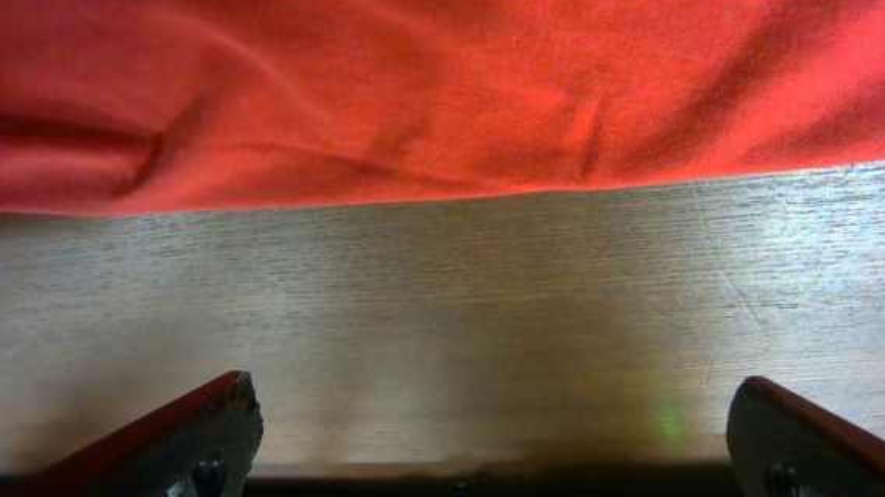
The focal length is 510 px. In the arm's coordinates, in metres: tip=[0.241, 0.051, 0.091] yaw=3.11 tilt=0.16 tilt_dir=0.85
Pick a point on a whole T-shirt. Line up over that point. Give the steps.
Whole T-shirt: at (243, 70)
Going straight down, the gripper lands at: (525, 165)
Gap right in the image ≈ -0.097 m
Gap up in the image ≈ 0.031 m
Image right, in the arm's axes = (cos(yaw), sin(yaw)) = (cos(3.11), sin(3.11)) = (-1.000, 0.032)
Image up, in the arm's axes = (-sin(yaw), cos(yaw)) = (-0.032, -1.000)
Move = gap right × image right + gap up × image up = -0.097 × (-1.000, 0.032) + 0.031 × (-0.032, -1.000) = (0.096, -0.034) m
Goal = tip + move = (0.241, 0.051) + (0.096, -0.034) = (0.337, 0.017) m
Length of the move = √(0.096² + (-0.034)²) = 0.102 m
Already lined up (within 0.02 m)? 0.102 ≥ 0.02, so no
